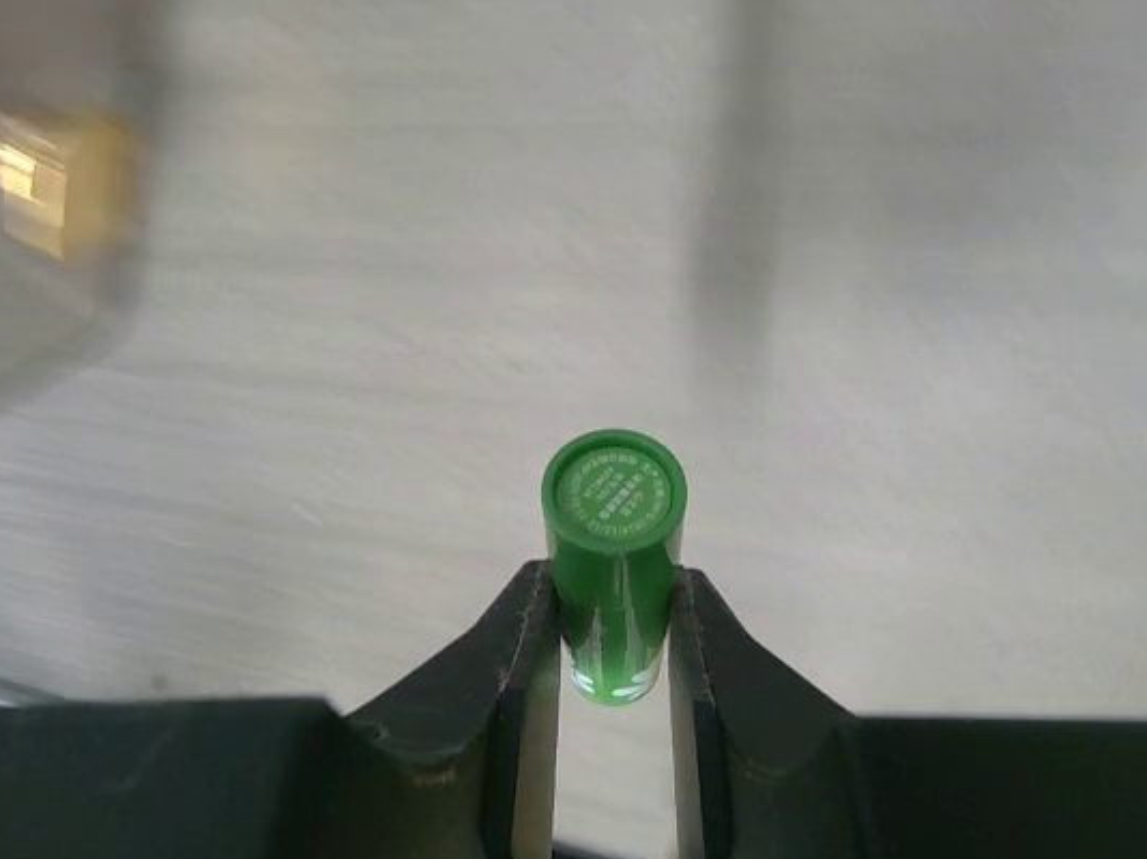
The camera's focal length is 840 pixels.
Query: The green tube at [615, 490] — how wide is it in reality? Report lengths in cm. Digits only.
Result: 1.7
